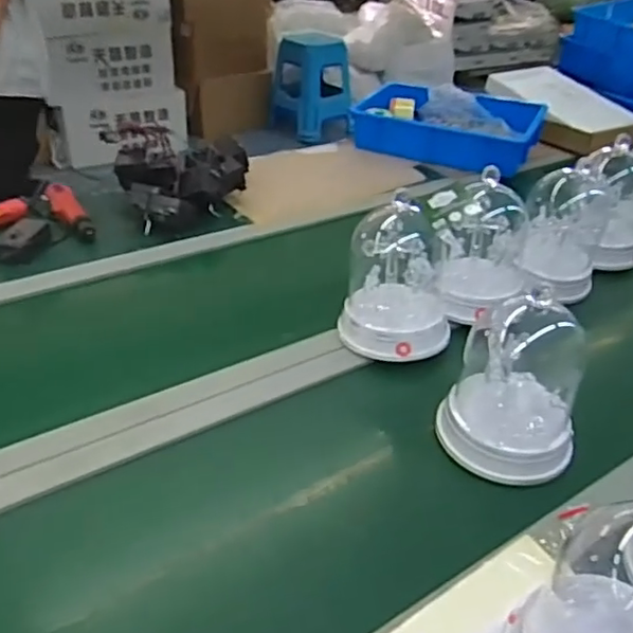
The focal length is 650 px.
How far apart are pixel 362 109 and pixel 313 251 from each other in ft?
1.671

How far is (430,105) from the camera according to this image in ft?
5.233

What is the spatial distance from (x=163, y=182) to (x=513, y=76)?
108.6 centimetres

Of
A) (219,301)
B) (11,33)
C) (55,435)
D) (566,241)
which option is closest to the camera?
(55,435)

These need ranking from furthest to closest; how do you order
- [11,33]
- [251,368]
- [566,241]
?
[11,33] → [566,241] → [251,368]

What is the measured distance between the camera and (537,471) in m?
0.707

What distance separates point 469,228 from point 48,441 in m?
0.633

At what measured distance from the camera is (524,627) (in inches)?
20.06

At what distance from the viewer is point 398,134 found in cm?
145.7

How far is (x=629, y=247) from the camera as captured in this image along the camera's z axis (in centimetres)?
107.3

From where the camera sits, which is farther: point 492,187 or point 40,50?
point 40,50

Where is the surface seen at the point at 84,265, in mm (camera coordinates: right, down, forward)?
(-374, -83, 1052)

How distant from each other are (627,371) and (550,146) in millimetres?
586

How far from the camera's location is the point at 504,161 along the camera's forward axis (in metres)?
1.375

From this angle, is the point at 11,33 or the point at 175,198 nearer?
the point at 175,198

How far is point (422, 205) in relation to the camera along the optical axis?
804 mm

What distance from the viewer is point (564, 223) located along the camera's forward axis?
0.955 metres

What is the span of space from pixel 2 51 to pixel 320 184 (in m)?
1.049

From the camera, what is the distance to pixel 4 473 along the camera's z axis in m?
0.683

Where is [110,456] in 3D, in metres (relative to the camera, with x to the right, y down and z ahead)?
(-0.222, 0.151, 0.702)

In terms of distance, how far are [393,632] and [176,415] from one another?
0.338m

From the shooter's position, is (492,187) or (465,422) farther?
(492,187)

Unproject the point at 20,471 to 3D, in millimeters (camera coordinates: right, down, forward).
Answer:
(-310, 163, 685)
